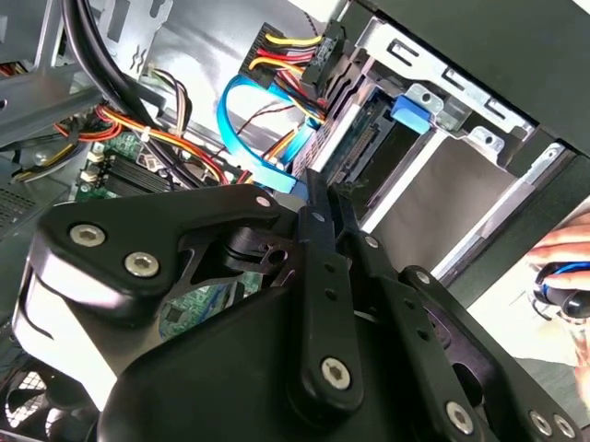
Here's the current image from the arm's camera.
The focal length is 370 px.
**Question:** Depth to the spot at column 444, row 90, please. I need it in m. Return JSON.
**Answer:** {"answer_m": 0.152}

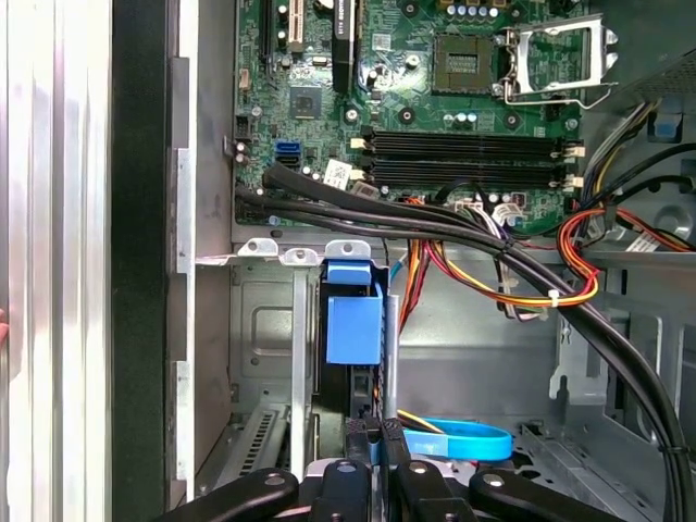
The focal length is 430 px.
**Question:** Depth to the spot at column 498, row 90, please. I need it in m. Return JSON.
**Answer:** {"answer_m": 0.302}

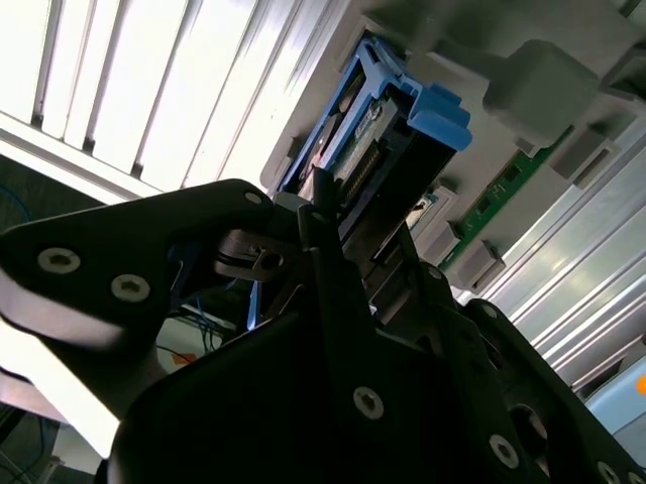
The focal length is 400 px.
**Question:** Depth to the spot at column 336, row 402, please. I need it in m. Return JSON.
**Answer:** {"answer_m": 0.062}

